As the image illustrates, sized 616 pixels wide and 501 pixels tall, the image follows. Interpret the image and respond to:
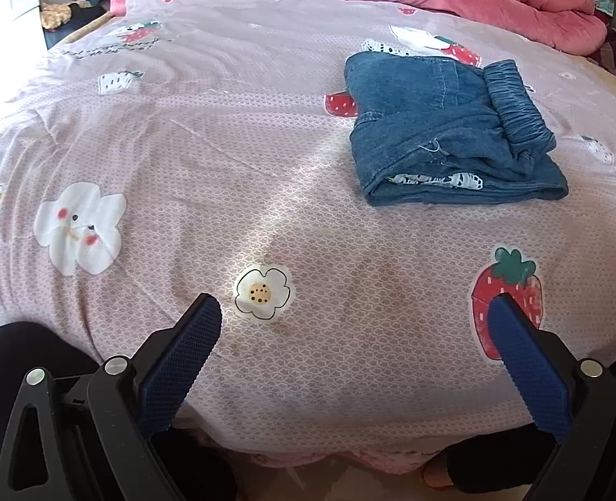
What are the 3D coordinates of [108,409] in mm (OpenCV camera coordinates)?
(-46, 37, 58)

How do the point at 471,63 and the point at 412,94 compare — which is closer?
the point at 412,94

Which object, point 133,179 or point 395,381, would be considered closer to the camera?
point 395,381

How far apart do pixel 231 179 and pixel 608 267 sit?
0.977 ft

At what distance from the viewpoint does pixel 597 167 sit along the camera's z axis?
23.8cm

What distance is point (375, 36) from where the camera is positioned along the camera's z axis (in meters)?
0.43

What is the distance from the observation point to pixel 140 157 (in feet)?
0.78

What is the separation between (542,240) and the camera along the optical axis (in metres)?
0.19

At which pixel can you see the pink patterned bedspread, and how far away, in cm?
[192,145], 25.1 cm

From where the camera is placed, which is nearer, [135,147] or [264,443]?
[264,443]

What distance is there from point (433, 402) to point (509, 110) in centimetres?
20.7

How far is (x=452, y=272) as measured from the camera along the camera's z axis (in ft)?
0.60

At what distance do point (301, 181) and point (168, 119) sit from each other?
0.16m

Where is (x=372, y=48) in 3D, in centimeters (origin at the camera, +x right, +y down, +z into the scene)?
(8.7, -28.8, 40.1)

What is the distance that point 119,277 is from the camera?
182 millimetres

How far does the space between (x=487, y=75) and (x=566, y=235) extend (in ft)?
0.49

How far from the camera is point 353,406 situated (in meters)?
0.17

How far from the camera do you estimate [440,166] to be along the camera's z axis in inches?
7.46
